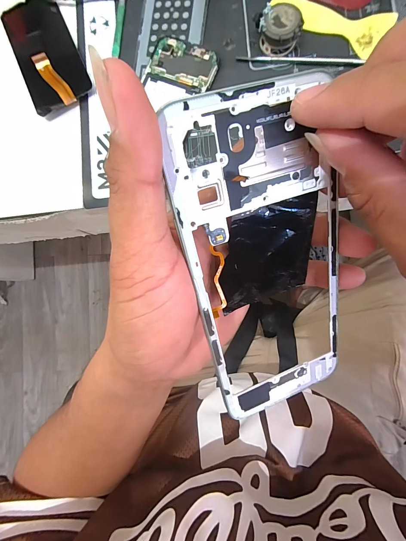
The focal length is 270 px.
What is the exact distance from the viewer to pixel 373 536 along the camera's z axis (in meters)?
0.165

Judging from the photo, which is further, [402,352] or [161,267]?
[402,352]

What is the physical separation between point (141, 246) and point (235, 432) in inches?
10.37

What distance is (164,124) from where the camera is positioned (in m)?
0.094

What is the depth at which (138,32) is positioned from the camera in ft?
0.982

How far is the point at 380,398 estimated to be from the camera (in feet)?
1.275

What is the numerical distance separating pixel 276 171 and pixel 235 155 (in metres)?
0.020

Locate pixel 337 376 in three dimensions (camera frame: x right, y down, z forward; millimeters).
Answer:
(209, 164, 416)

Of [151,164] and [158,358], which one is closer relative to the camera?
[151,164]

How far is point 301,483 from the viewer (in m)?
0.244

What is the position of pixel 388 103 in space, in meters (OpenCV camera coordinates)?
(0.051, -0.046, 0.074)

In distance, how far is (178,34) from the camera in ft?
0.961

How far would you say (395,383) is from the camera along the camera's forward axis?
39.2 cm

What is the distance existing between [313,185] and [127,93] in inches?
3.29

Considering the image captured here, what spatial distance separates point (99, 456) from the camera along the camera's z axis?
0.202 metres

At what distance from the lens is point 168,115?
9.3 cm

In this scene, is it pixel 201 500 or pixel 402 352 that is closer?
pixel 201 500

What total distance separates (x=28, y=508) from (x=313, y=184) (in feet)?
1.006

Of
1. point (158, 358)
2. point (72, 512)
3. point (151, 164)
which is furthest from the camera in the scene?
point (72, 512)

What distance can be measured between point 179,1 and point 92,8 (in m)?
0.103

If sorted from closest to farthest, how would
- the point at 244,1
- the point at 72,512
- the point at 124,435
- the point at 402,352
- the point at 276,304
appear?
the point at 124,435, the point at 72,512, the point at 244,1, the point at 402,352, the point at 276,304

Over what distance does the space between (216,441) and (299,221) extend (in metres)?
0.257

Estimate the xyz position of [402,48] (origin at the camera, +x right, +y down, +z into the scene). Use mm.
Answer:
(58, -64, 77)
